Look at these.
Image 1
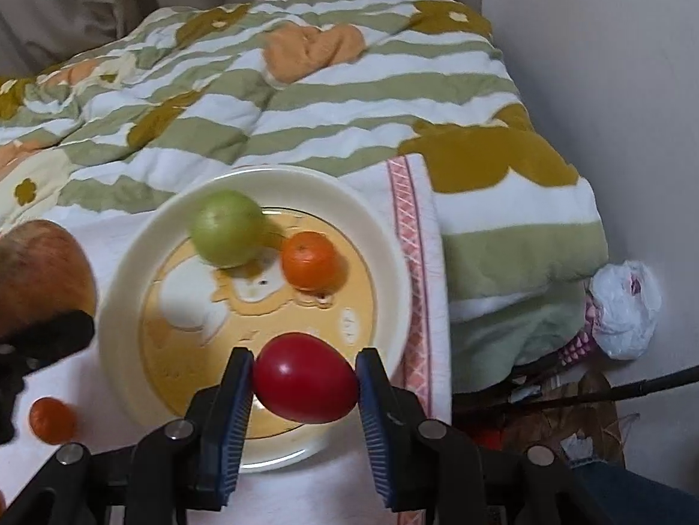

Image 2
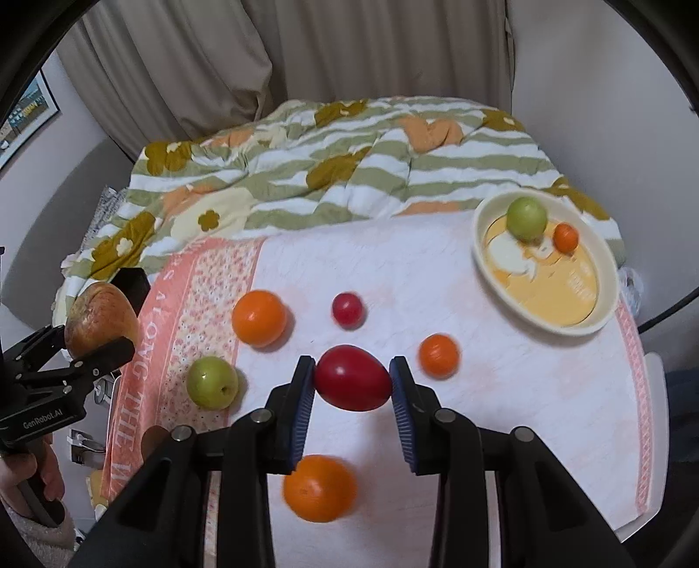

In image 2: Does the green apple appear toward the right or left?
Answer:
left
